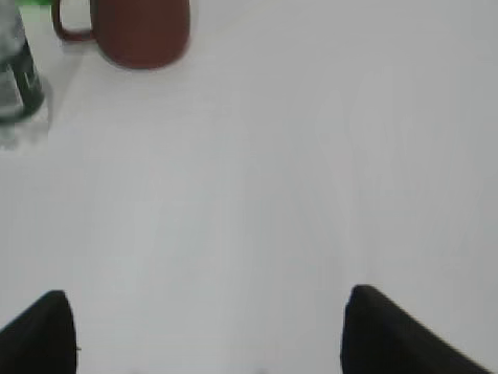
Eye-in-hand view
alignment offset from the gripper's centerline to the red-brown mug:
4.8 centimeters to the left; 4.4 centimeters up
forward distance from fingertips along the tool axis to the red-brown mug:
30.3 centimeters
